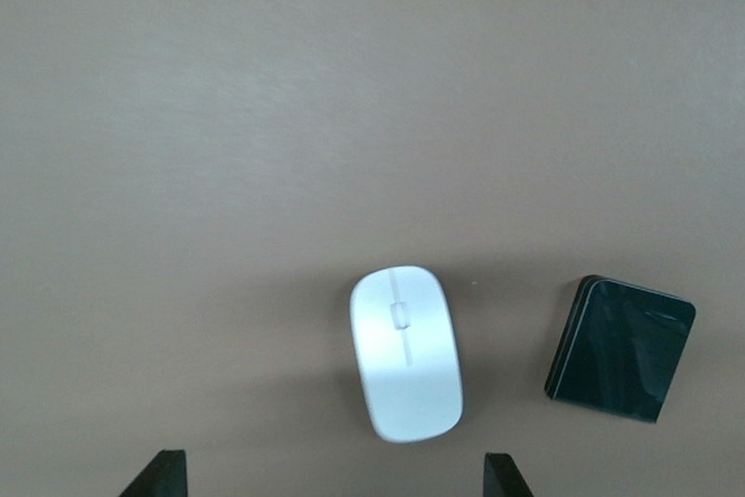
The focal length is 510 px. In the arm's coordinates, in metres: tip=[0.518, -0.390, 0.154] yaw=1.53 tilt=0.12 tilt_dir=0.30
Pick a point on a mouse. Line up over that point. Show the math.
Mouse: pixel (399, 316)
Where the gripper would land: (341, 323)
Gap right in the image ≈ 0.035 m
Gap up in the image ≈ 0.007 m
Image right, in the arm's axes = (cos(yaw), sin(yaw)) = (cos(1.53), sin(1.53)) = (0.041, 0.999)
Image up, in the arm's axes = (-sin(yaw), cos(yaw)) = (-0.999, 0.041)
Move = gap right · image right + gap up · image up = 0.035 · (0.041, 0.999) + 0.007 · (-0.999, 0.041) = (-0.006, 0.035) m
Target = tip + move = (0.518, -0.390) + (-0.006, 0.035) = (0.512, -0.355) m
Length of the move = √((-0.006)² + 0.035²) = 0.036 m
Lined up before moving (within 0.02 m)? 0.036 ≥ 0.02, so no
